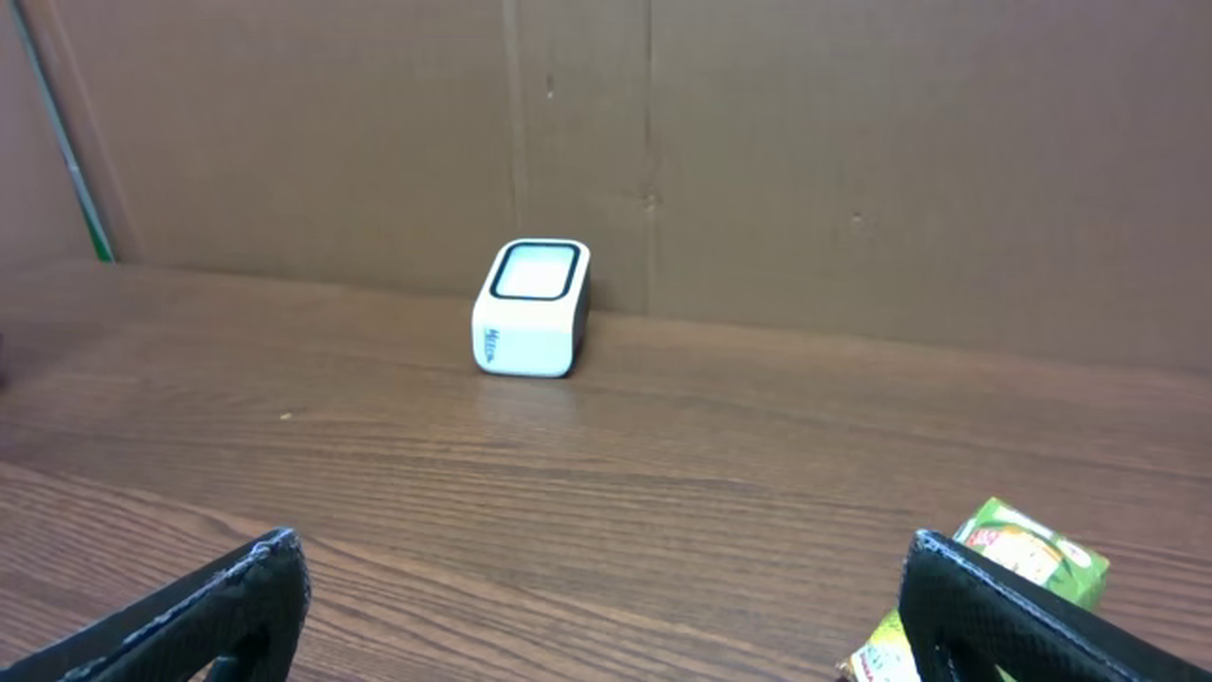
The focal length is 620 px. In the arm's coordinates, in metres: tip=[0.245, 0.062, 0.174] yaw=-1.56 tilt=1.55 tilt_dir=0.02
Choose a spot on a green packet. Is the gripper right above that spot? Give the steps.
Green packet: at (1023, 552)
Spot straight below the gripper: below the image
Offset right in the image ≈ 0.189 m
Offset up in the image ≈ 0.138 m
Image right, in the arm's axes = (cos(yaw), sin(yaw)) = (cos(-1.56), sin(-1.56)) = (0.011, -1.000)
Image up, in the arm's axes = (-sin(yaw), cos(yaw)) = (1.000, 0.011)
Move = offset right × image right + offset up × image up = 0.189 × (0.011, -1.000) + 0.138 × (1.000, 0.011) = (0.140, -0.187) m
New position = tip + move = (0.245, 0.062) + (0.140, -0.187) = (0.385, -0.125) m
Distance to move = √(0.140² + (-0.187)²) = 0.234 m
Lined up (within 0.02 m)? 0.234 ≥ 0.02, so no
